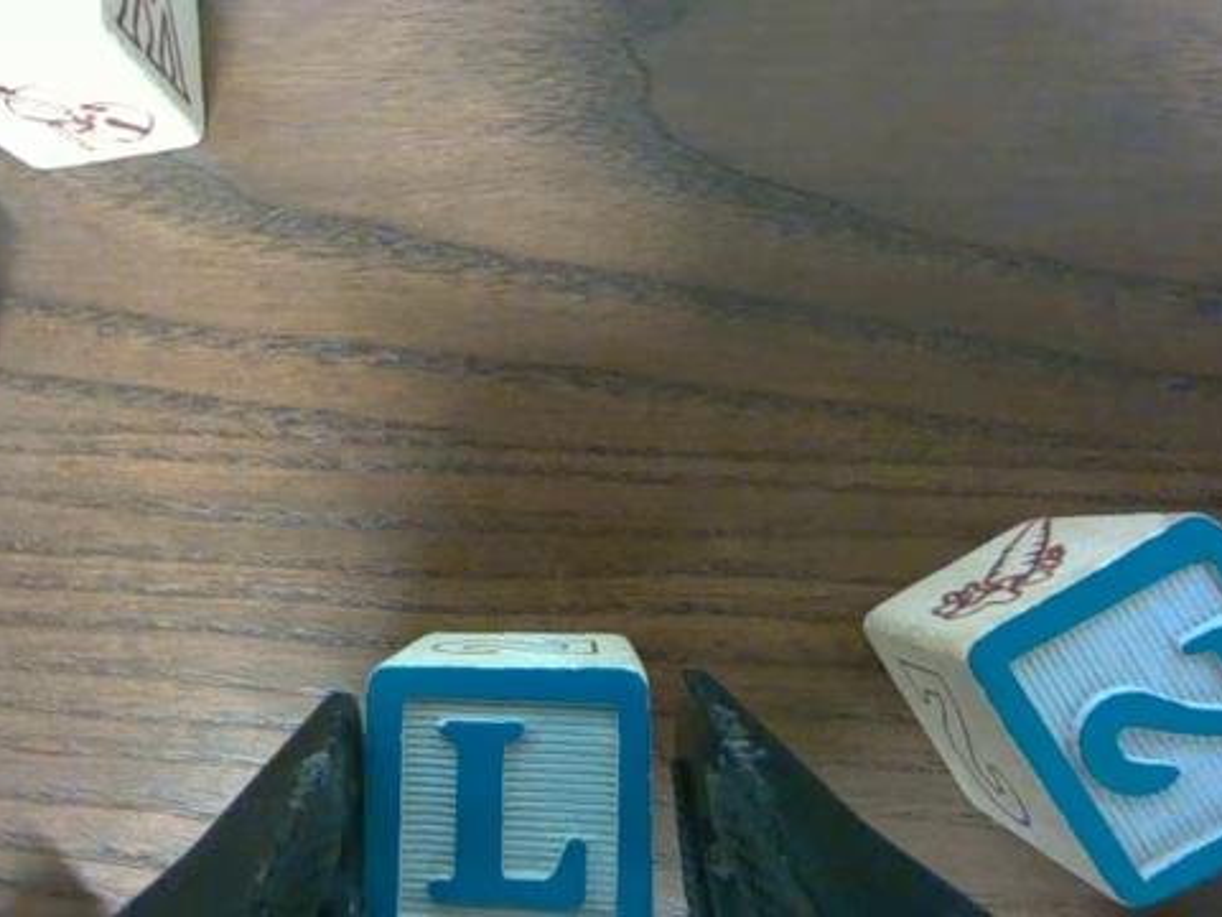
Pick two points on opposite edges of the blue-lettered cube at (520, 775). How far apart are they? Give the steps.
Physical span ≈ 2.8 cm
Edge pixels: (367, 775), (647, 775)
Span in the image = 647 - 367 = 280 px
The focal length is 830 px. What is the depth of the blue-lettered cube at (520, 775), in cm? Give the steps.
Distance = focal length · physical span / span in the image = 830 · 2.8 / 280 = 8.3 cm
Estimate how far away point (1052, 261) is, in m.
0.117
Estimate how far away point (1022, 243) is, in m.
0.118
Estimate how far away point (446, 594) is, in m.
0.119
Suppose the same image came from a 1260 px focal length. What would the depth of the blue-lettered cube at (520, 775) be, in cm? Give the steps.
Distance = focal length · physical span / span in the image = 1260 · 2.8 / 280 = 12.6 cm
